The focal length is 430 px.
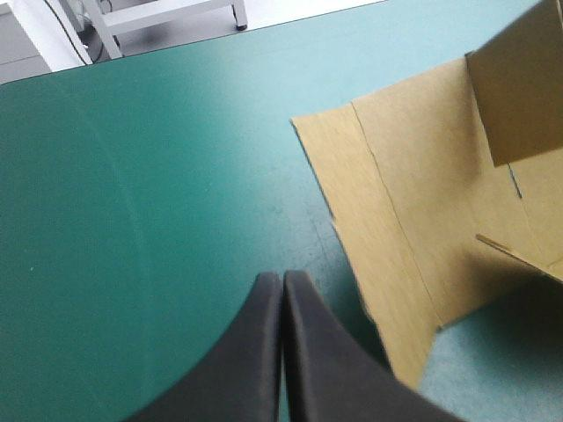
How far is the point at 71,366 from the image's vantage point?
346 mm

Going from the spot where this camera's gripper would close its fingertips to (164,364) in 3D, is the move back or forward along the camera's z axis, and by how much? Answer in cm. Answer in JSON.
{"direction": "forward", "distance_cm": 22.2}

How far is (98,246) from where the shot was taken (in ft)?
1.349

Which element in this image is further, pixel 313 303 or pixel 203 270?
pixel 203 270

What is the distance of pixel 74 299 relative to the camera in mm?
381

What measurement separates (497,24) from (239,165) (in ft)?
1.297

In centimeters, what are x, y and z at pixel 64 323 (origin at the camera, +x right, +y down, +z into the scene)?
(-17.8, 11.3, 36.8)

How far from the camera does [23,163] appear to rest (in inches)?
18.96

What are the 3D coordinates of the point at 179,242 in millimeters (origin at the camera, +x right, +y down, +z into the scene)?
(-92, 50, 408)

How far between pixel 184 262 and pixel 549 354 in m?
0.300

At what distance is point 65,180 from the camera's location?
0.462m

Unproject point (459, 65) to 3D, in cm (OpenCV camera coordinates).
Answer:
(13.8, -9.4, 33.4)

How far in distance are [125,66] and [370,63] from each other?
31.6 centimetres

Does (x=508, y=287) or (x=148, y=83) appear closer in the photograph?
(x=508, y=287)

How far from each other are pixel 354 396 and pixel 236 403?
0.056 ft

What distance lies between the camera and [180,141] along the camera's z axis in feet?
1.594

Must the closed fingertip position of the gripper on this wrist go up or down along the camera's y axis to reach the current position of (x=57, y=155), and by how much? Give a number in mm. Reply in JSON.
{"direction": "up", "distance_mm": 69}

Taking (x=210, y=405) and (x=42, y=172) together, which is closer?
(x=210, y=405)

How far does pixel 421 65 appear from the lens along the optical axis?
534 millimetres

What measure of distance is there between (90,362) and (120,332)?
3.0cm

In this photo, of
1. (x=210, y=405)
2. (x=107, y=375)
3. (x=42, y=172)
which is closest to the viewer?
(x=210, y=405)

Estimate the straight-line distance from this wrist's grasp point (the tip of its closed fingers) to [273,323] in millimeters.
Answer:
31

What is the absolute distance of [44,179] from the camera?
46.5 cm

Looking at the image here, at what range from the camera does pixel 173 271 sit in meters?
0.390

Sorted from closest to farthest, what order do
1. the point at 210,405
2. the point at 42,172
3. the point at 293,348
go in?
the point at 210,405
the point at 293,348
the point at 42,172

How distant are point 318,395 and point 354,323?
11.89 inches

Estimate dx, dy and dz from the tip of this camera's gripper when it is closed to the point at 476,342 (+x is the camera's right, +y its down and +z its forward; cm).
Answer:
(15.0, 8.6, 21.5)
